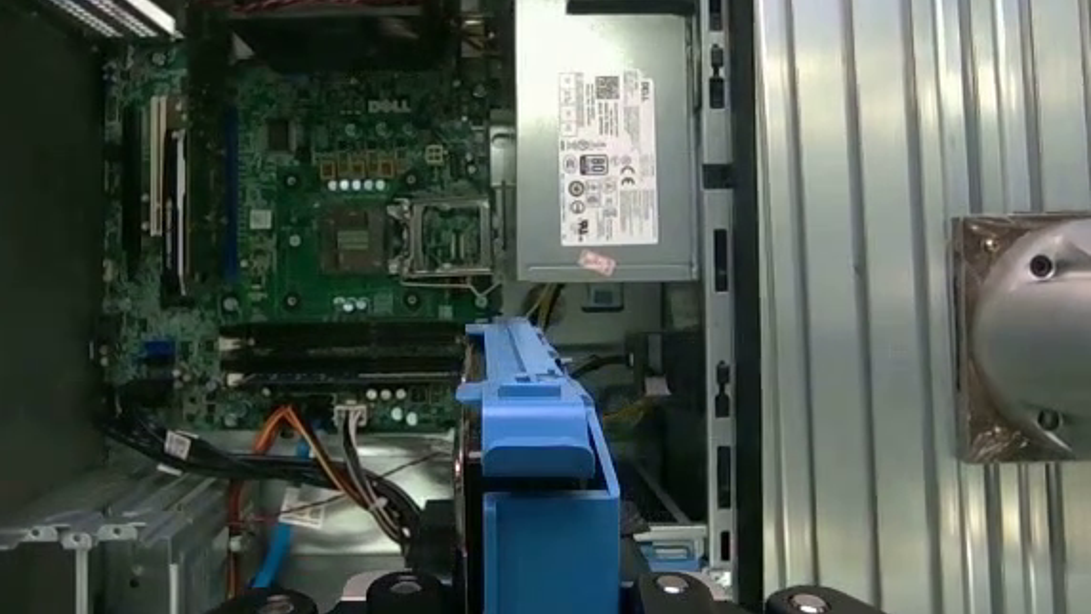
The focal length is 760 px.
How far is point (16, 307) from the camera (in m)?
0.359
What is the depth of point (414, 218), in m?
0.465
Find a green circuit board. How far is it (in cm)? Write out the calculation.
Position in the image: (334, 189)
Endpoints: (106, 234), (493, 242)
Apparent size = √((493 − 106)² + (242 − 234)²) = 387 px
Physical size ≈ 24.2 cm
Distance = focal length × physical size ÷ apparent size = 760 × 24.2 ÷ 387 = 47.5 cm
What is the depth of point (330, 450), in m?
0.435
